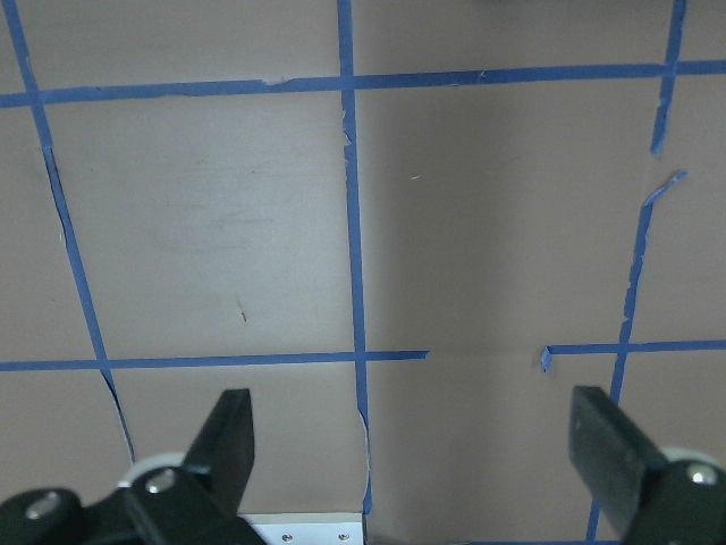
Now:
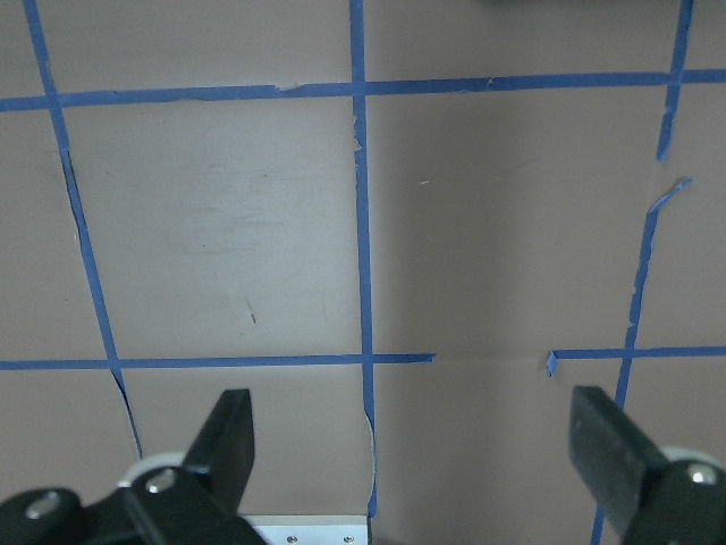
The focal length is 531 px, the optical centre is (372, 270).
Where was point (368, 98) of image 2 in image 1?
[357, 92]
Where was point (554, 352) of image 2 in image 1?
[548, 348]
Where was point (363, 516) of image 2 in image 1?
[358, 513]
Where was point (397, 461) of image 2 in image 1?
[391, 458]
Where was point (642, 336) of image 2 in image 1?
[637, 331]
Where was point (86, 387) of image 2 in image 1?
[76, 388]
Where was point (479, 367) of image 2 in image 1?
[473, 363]
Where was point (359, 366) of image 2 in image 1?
[351, 363]
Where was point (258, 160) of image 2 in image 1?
[245, 156]
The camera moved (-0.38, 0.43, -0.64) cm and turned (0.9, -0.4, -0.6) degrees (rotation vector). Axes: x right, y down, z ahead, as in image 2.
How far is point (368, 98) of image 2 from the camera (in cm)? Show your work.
Same point in image 1: (357, 92)
Lens distortion: small
With the camera's turn undone = (357, 92) rotated by (-0.9, 0.4, 0.6) degrees = (363, 101)
Parallax in x = 363 - 368 = -5 px, too small to triangulate
Depth by eye ≈ 40.3 cm
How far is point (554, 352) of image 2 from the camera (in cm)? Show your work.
Same point in image 1: (548, 348)
Lens distortion: small
With the camera's turn undone = (548, 348) rotated by (-0.9, 0.4, 0.6) degrees = (552, 359)
Parallax in y = 359 - 352 = 7 px, too small to triangulate
Depth by eye ≈ 48.1 cm
